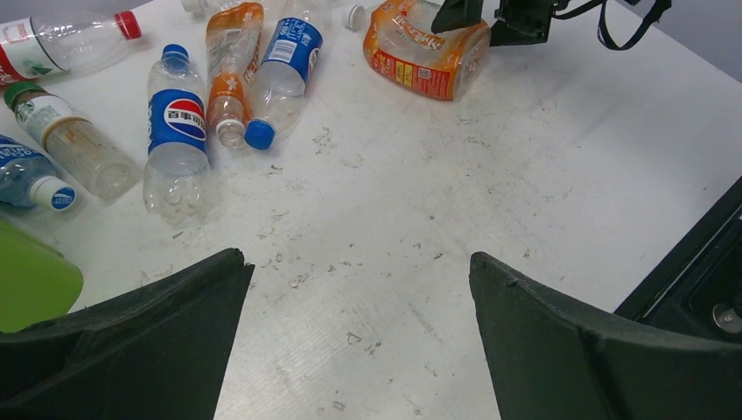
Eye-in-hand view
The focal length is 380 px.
Of the blue cap located at (261, 133) and the blue bottle located at (31, 187), the fingers are closer to the blue cap.
The gap from the gripper tips to the green bottle located at (39, 277) is around 0.33 metres.
